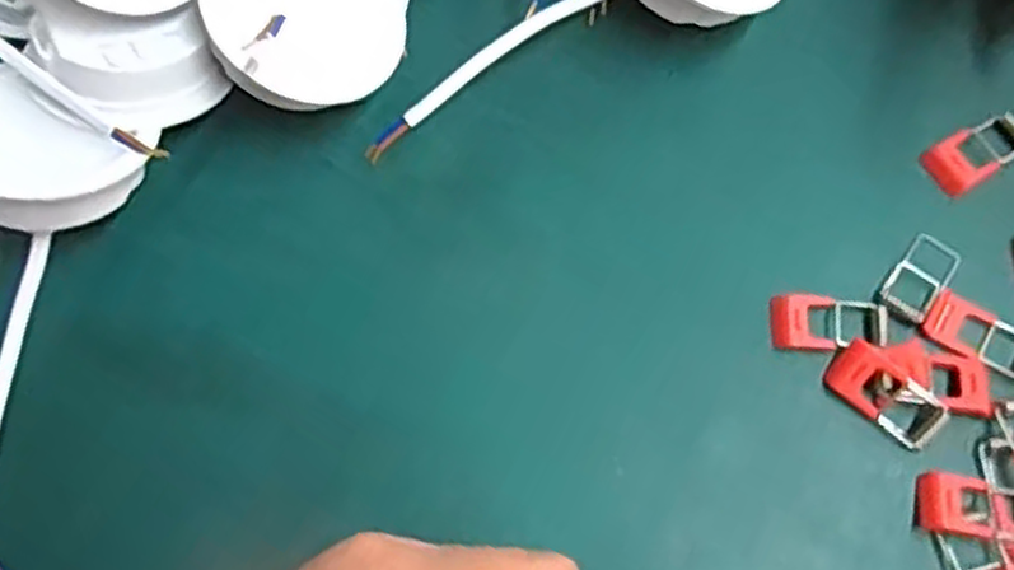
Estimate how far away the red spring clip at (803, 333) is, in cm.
31.6
